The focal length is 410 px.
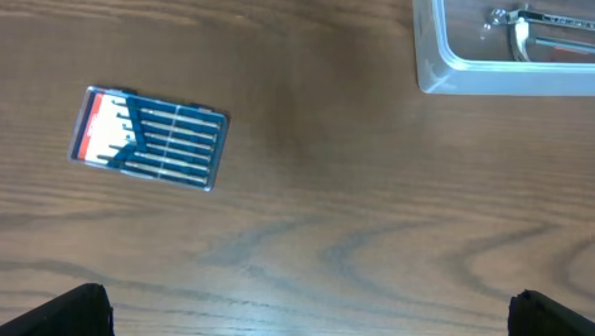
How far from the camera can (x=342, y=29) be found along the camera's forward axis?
0.397m

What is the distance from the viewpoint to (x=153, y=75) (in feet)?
1.276

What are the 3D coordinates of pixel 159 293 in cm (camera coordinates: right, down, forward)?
(-11.9, 10.9, 35.9)

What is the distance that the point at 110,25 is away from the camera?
0.396m

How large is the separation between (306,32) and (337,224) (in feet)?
0.610

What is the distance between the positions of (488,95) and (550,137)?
0.071 m

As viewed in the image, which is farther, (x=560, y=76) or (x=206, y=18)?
(x=206, y=18)

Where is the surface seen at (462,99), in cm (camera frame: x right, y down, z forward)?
(15.8, -6.6, 38.7)

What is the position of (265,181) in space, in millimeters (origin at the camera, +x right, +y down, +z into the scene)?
(-29, 12, 374)

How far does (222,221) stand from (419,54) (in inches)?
9.25

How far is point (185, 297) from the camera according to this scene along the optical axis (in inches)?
14.14

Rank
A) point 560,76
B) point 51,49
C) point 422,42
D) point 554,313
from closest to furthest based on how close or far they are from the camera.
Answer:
point 554,313
point 560,76
point 422,42
point 51,49

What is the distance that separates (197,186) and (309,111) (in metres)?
0.123

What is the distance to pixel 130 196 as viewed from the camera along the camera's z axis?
37.2 centimetres

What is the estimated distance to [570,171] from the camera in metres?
0.377

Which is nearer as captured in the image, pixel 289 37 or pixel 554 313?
pixel 554 313

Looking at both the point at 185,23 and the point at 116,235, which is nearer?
the point at 116,235

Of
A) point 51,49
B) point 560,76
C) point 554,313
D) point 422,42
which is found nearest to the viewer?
point 554,313

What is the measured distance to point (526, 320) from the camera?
86 mm

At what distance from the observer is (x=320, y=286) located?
361 millimetres

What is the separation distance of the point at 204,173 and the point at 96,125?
11.0cm

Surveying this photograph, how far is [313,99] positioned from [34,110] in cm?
25.8

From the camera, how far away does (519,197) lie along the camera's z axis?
373 mm
